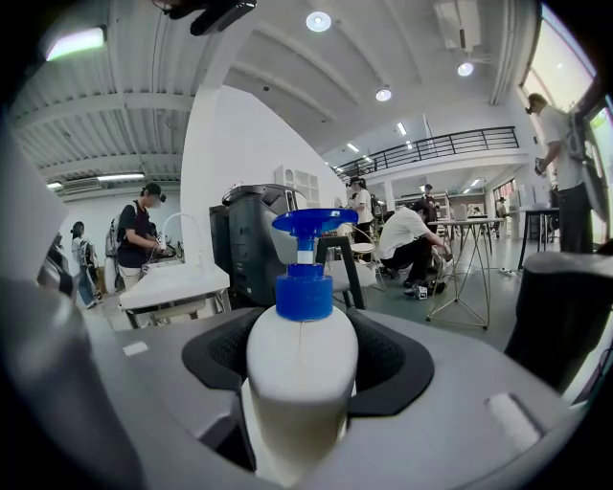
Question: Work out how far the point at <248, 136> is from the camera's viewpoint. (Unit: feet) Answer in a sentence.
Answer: The point at <248, 136> is at a depth of 6.9 ft.

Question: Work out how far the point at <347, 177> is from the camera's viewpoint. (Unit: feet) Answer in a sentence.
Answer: The point at <347, 177> is at a depth of 20.5 ft.

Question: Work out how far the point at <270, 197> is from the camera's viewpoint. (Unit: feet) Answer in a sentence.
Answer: The point at <270, 197> is at a depth of 3.4 ft.

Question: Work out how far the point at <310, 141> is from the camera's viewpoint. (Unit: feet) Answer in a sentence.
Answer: The point at <310, 141> is at a depth of 19.2 ft.

